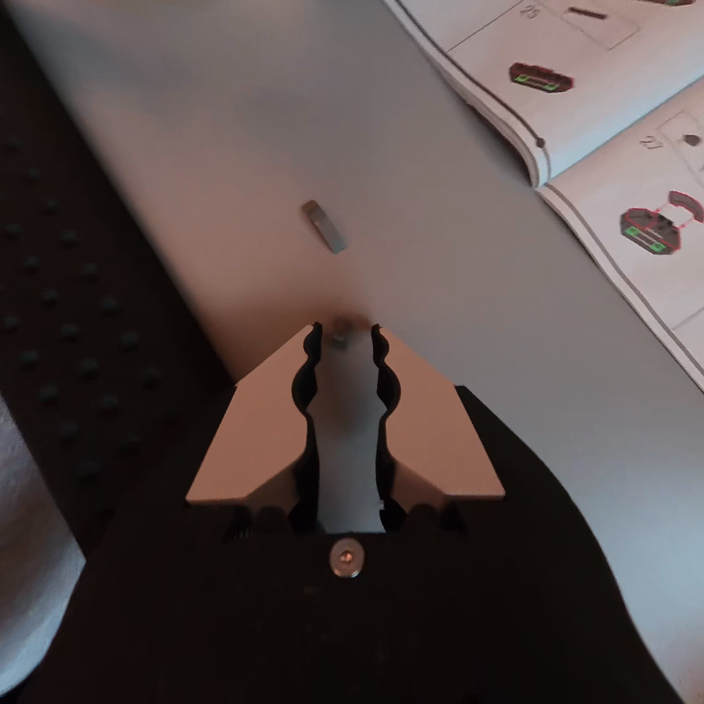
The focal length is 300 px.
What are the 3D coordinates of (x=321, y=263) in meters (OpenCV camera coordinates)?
(-0.017, -0.049, 0.164)

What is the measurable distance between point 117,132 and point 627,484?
0.342 m

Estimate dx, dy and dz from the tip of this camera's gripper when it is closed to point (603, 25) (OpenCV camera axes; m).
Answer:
(0.135, -0.160, 0.003)

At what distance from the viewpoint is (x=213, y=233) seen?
169mm

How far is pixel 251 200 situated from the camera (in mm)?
170

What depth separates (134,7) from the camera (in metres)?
0.185

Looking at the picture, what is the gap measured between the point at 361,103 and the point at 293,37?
0.060 metres

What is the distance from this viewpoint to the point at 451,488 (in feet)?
0.213

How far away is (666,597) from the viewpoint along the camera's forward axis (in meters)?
0.140

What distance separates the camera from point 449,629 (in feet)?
0.139

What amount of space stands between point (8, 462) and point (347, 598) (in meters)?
0.229

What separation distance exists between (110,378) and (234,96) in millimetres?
174

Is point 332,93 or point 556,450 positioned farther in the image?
point 332,93

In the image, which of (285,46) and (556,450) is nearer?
(556,450)

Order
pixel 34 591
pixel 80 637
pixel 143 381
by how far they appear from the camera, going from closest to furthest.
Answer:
pixel 80 637, pixel 143 381, pixel 34 591

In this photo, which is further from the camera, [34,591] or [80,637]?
[34,591]

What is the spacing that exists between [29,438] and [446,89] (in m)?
0.285

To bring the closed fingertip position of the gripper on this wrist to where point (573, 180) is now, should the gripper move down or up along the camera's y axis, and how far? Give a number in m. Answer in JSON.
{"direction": "up", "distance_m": 0.078}

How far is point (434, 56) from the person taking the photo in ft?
0.553

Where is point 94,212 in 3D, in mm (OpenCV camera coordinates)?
(-134, -73, 154)

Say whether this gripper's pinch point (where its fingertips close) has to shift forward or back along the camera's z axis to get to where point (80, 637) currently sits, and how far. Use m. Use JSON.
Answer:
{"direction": "back", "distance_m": 0.108}

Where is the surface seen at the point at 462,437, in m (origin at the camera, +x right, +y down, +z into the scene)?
(0.029, 0.022, 0.077)

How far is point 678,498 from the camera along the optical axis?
0.470ft

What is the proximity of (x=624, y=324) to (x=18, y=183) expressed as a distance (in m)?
0.323

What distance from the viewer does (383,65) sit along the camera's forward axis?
0.564ft

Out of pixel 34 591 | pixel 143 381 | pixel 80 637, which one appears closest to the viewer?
pixel 80 637

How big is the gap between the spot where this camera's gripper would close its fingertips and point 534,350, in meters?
0.097
